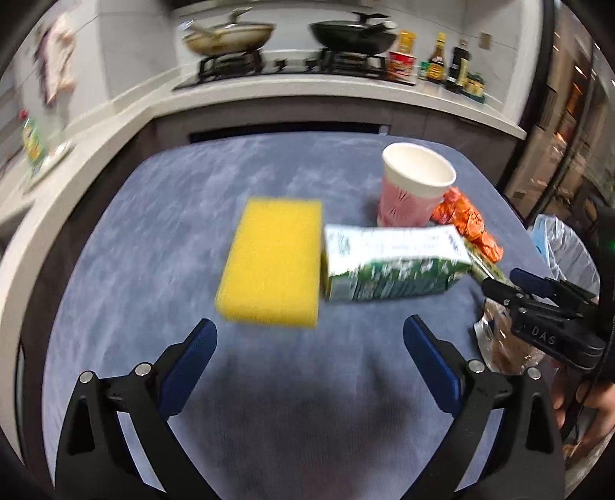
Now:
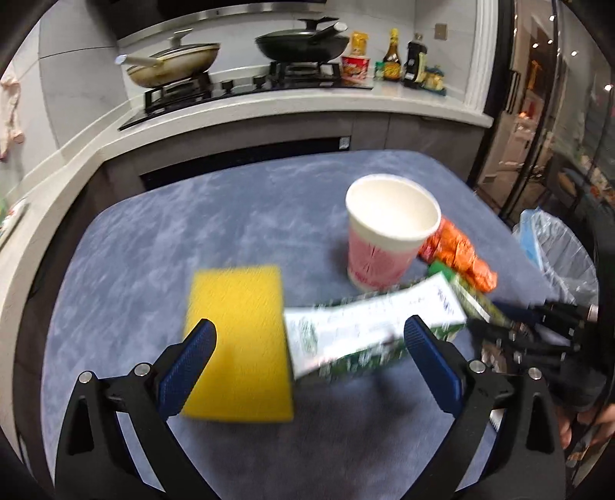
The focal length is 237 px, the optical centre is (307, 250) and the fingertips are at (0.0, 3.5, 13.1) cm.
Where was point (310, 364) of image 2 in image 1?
[342, 265]
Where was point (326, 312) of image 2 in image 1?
[360, 230]
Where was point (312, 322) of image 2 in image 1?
[348, 235]
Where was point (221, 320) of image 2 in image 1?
[267, 233]
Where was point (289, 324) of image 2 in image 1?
[329, 234]
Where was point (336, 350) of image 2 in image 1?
[364, 257]
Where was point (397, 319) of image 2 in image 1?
[414, 246]
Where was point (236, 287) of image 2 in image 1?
[285, 211]
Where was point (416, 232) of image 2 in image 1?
[436, 182]
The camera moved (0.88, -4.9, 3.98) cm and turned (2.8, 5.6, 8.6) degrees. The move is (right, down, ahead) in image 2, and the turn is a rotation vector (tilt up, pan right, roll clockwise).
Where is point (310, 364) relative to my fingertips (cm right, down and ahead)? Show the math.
In image 1: (342, 265)
Lens distortion: too large to triangulate
Depth by eye ≈ 12.3 cm
Right of the camera ≈ 0.2 cm
Down from the camera ≈ 6.4 cm
Offset = (right, down, depth) − fingertips = (0.2, 6.4, 12.3) − (0.0, 3.5, 13.1) = (0.2, 2.9, -0.8) cm
Between the fingers? no
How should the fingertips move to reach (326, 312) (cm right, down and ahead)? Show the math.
In image 1: (360, 230)
Lens distortion: small
With the camera's turn undone = (360, 230) rotated by (-2.8, -5.6, -8.6) degrees = (333, 236)
Parallax in y = 236 − 312 = -76 px
Pixels from centre = 236 − 250 = -14 px
Depth = (focal length × move down − pixels from centre × move ahead) ÷ parallax = (237 × (-4.9) − (-14) × 3.98) ÷ (-76) = (-1161.3 − (-55.72)) ÷ (-76) = -1105.58 ÷ (-76) = 14.5 cm
Right of the camera = (x − centre x) × depth ÷ focal length = (326 − 307) × 14.5 ÷ 237 = 1.2 cm
Down from the camera = (y − centre y) × depth ÷ focal length = (312 − 250) × 14.5 ÷ 237 = 3.8 cm
Offset = (right, down, depth) − fingertips = (1.2, 3.8, 14.5) − (0.0, 3.5, 13.1) = (1.2, 0.3, 1.4) cm
Between the fingers? maybe
